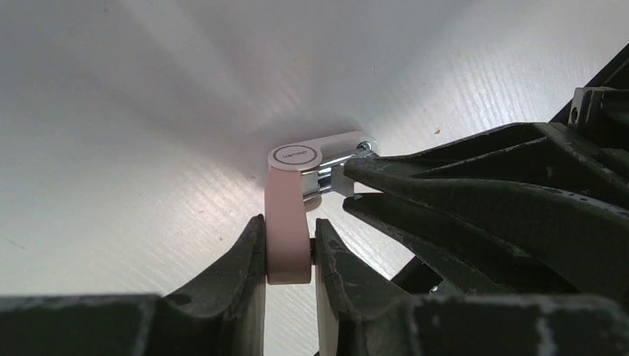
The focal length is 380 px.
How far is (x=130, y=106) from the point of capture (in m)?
0.16

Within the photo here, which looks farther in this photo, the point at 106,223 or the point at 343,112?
the point at 343,112

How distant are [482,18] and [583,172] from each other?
0.471ft

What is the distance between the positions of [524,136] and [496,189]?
48 millimetres

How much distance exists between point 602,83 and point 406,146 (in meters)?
0.18

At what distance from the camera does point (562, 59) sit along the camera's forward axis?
0.27m

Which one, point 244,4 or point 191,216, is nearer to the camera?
point 244,4

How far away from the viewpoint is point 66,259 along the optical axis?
0.551 ft

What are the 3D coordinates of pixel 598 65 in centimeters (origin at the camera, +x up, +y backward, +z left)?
(8.1, -28.4, -20.4)

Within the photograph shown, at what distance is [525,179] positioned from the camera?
0.454ft

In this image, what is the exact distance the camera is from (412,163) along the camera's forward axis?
0.17 meters

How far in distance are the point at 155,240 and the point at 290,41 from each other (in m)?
0.12

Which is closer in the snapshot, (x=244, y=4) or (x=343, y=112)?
(x=244, y=4)

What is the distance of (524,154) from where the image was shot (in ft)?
0.46

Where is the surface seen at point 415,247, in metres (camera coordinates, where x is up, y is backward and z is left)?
(-0.027, -0.150, -0.039)

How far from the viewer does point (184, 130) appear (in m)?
0.17

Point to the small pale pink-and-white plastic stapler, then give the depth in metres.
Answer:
(286, 201), 0.142 metres

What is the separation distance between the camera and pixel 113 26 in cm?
14.3
